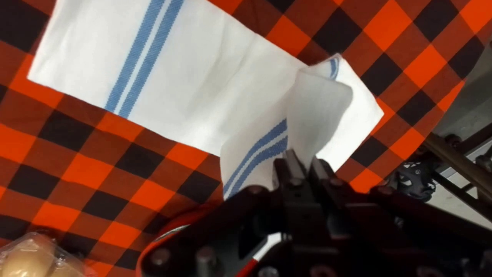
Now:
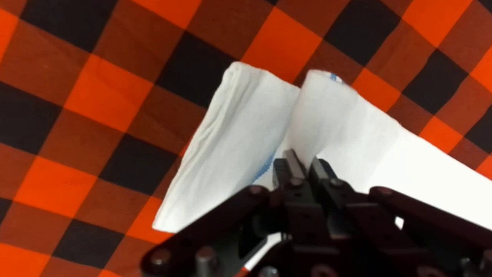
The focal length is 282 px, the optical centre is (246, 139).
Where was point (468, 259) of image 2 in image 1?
on the gripper
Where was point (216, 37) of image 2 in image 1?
out of view
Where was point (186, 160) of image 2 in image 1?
[55, 18]
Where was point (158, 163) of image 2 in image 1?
[30, 19]
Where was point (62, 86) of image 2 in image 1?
out of view
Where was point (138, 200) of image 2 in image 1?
[15, 54]
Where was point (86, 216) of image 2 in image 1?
out of view
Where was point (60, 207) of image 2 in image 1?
out of view
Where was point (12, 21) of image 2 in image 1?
out of view
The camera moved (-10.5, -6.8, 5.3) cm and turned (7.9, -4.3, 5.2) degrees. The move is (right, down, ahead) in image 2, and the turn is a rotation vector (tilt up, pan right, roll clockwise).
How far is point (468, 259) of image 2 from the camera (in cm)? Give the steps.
Match in image 1: it moves with the camera, so can't triangulate
Depth by eye ~ 9.6 cm
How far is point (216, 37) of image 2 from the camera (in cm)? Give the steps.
Match in image 1: out of view, so can't triangulate
Depth by eye ~ 18.2 cm
